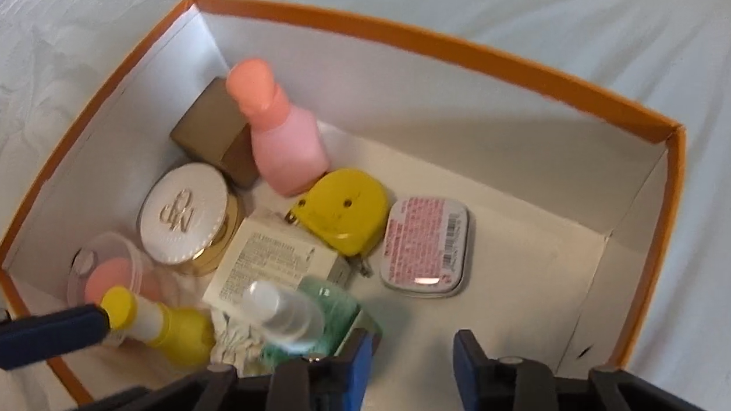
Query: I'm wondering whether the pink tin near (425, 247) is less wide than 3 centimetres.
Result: no
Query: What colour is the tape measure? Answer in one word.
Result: Yellow
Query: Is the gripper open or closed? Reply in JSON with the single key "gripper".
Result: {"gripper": "open"}
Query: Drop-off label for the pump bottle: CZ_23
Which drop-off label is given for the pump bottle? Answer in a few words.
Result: CZ_23
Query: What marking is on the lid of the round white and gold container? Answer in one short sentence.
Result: The lid has a gold monogram of curly letters on it.
